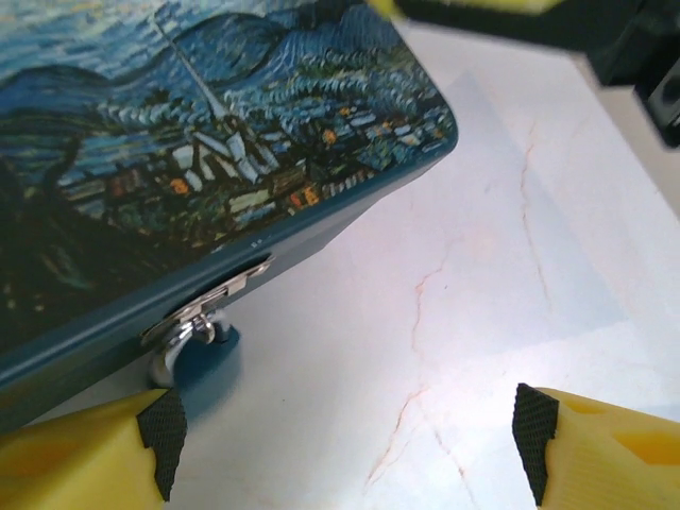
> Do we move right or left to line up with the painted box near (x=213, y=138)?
left
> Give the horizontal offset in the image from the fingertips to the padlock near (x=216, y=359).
left 41 millimeters
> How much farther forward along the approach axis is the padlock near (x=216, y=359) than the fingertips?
36 millimeters
